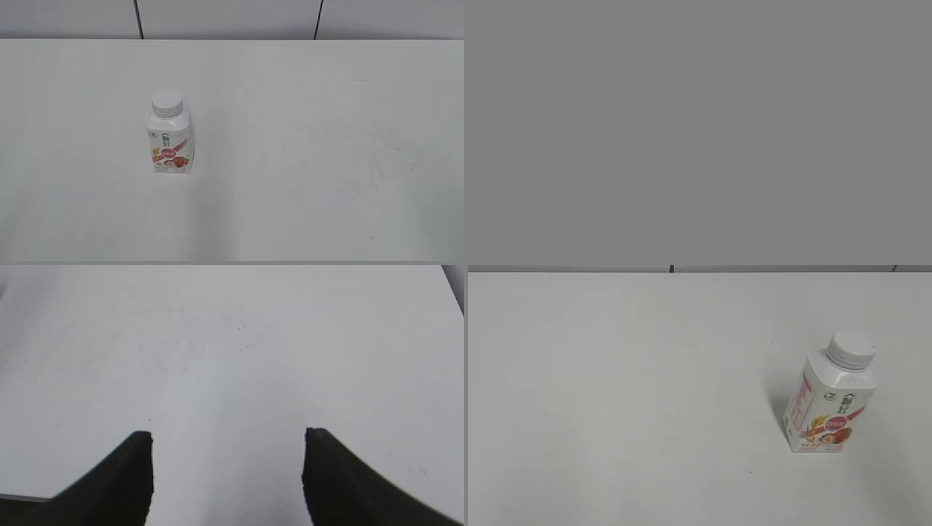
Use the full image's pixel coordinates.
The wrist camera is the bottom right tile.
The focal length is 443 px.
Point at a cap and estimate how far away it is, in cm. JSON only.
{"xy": [849, 348], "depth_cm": 34.0}
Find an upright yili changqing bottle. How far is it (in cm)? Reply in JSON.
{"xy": [828, 405], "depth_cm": 36.3}
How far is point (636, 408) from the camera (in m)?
0.45
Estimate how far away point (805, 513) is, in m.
0.38
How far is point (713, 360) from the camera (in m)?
0.51
